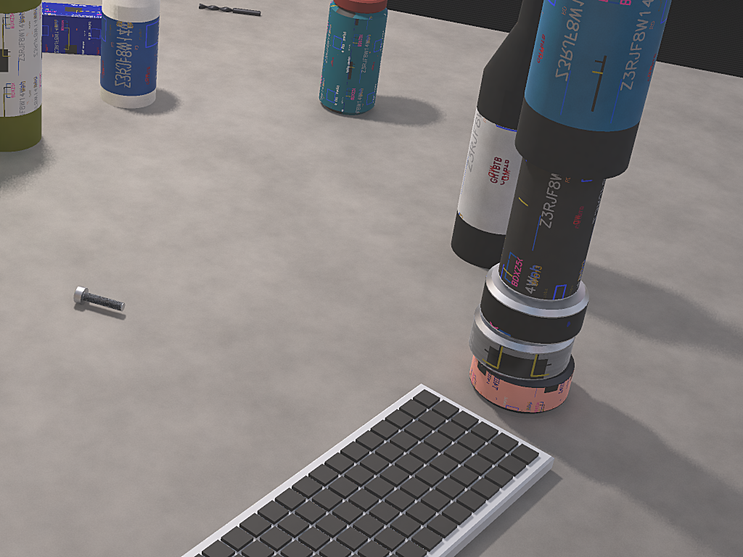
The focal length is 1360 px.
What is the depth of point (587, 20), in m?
0.939
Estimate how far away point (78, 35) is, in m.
1.593
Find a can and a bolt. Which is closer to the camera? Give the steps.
Can: at (548, 233), depth ≈ 104.5 cm
Bolt: at (94, 299), depth ≈ 117.3 cm
Depths: 104.5 < 117.3
Answer: can
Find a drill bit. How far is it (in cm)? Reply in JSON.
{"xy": [230, 9], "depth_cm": 177.1}
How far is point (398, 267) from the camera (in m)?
1.299
